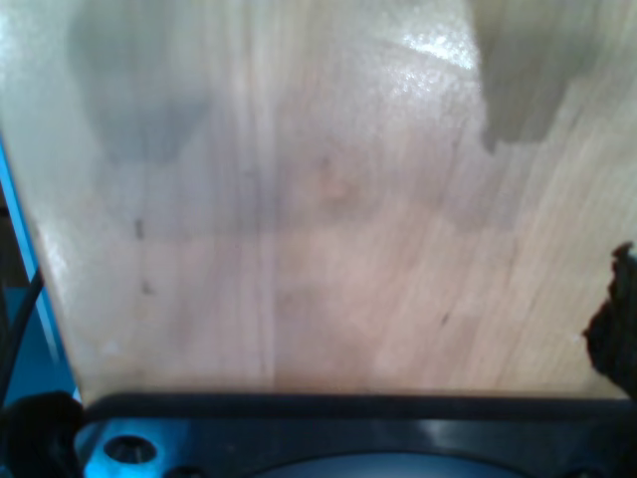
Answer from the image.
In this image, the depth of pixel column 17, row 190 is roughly 10.2 centimetres.
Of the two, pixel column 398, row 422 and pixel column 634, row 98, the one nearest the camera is pixel column 634, row 98.
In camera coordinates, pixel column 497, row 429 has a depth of 13.9 centimetres.
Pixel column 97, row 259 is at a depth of 11.2 centimetres.
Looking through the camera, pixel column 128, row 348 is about 12.8 centimetres away.
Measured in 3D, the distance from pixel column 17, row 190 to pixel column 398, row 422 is 9.1 centimetres.
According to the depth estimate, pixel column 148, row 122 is 9.5 centimetres from the camera.
